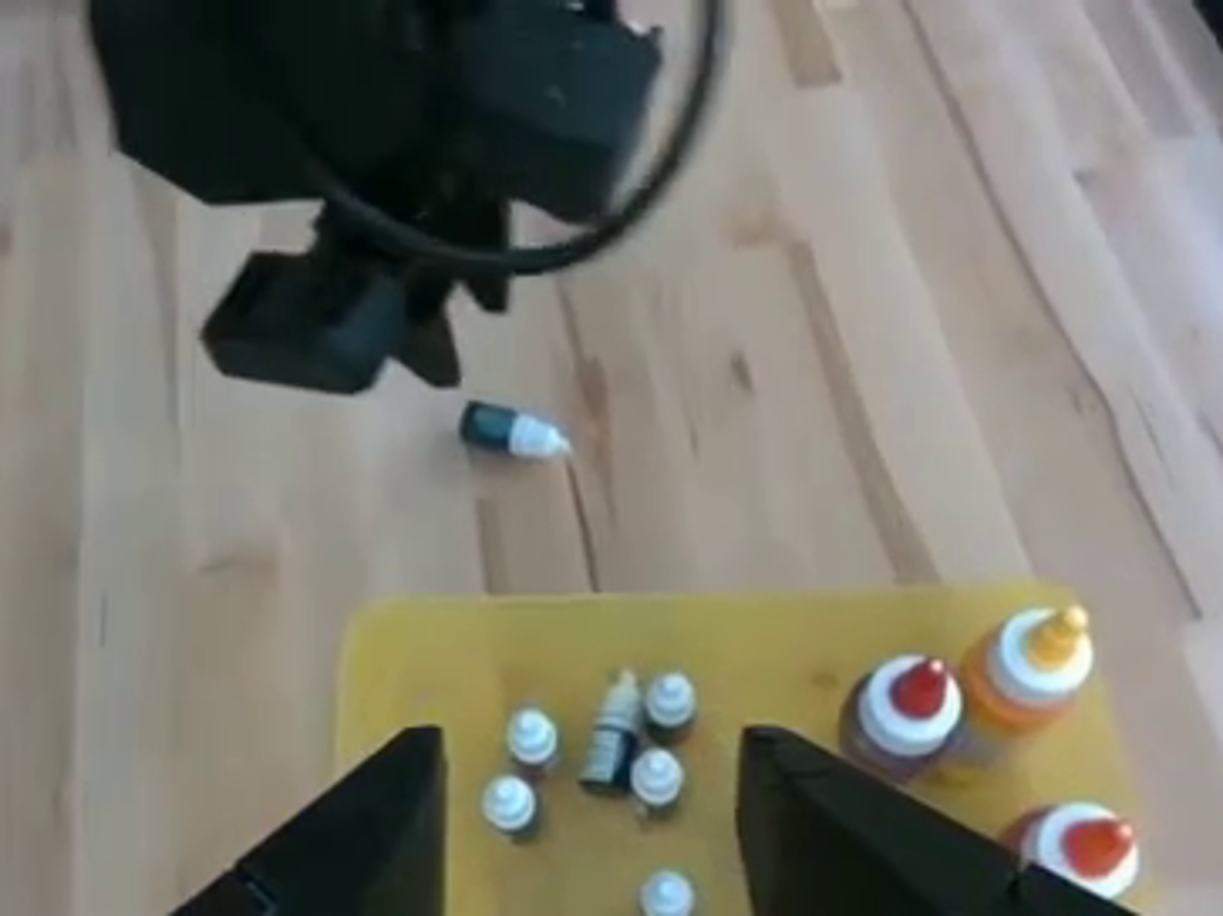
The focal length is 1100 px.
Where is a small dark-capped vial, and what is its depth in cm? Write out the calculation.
Pixel: (618, 735)
Opposite edges: (602, 791), (629, 676)
Size in pixels = √((629 − 602)² + (791 − 676)²) = 118 px
Real size ≈ 4.6 cm
Depth = focal length × real size / size in pixels = 1100 × 4.6 / 118 = 42.9 cm
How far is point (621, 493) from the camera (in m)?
0.475
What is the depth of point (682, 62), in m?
0.580
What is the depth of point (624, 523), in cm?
46.9
